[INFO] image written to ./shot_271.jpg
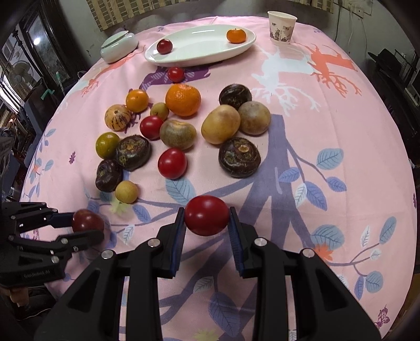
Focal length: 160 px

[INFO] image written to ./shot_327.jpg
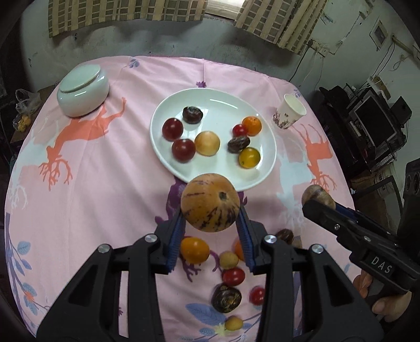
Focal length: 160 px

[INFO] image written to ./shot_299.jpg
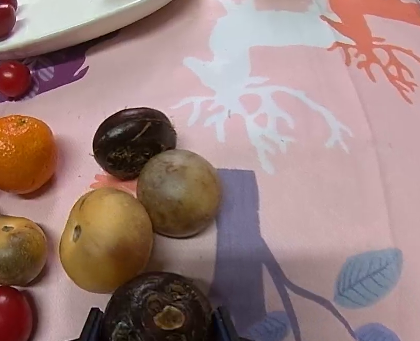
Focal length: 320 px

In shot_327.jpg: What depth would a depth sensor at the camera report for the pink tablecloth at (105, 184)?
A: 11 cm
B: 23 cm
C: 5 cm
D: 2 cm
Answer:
B
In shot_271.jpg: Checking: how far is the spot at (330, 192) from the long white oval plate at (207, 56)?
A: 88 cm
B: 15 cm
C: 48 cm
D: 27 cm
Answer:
D
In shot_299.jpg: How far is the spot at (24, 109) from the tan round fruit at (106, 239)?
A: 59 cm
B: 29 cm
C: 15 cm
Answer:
C
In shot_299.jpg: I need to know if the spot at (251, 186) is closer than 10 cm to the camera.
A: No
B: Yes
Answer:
A
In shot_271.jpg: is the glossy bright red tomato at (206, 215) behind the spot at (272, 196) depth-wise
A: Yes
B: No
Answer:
B
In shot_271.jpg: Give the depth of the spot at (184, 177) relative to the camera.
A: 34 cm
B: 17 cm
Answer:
B
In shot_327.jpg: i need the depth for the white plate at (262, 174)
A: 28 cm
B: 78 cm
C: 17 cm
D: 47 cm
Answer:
A
